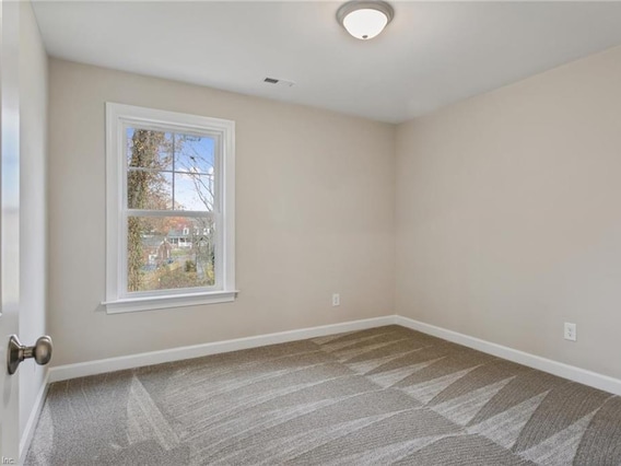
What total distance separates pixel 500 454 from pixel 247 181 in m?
2.79

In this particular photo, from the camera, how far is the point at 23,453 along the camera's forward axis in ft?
6.29

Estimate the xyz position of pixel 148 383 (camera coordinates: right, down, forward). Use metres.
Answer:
(-1.17, 1.09, 2.80)

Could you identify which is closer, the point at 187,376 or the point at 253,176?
the point at 187,376

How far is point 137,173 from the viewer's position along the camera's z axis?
3224mm

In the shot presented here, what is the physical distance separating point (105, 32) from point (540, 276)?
11.7 feet

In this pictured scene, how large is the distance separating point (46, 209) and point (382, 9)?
256 cm

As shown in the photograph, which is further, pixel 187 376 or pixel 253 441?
pixel 187 376

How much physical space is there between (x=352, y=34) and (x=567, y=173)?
190 cm

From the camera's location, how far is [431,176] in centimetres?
396

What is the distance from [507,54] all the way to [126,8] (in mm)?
2486

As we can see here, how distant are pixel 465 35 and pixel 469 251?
192cm

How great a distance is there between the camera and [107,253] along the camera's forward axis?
119 inches

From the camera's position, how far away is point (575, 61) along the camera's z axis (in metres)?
2.70

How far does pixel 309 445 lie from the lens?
2000mm

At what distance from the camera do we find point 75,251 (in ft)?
9.60

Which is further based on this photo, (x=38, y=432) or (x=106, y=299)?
(x=106, y=299)

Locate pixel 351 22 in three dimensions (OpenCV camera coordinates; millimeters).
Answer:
(235, -1197, 2160)

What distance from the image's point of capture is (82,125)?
2928 mm

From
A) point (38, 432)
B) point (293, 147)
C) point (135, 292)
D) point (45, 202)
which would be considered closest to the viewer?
point (38, 432)

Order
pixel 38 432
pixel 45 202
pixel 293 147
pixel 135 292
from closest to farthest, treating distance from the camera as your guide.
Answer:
pixel 38 432 < pixel 45 202 < pixel 135 292 < pixel 293 147

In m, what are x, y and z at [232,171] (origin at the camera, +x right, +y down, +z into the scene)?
(-0.71, -0.56, 3.49)

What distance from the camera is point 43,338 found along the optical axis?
0.81m
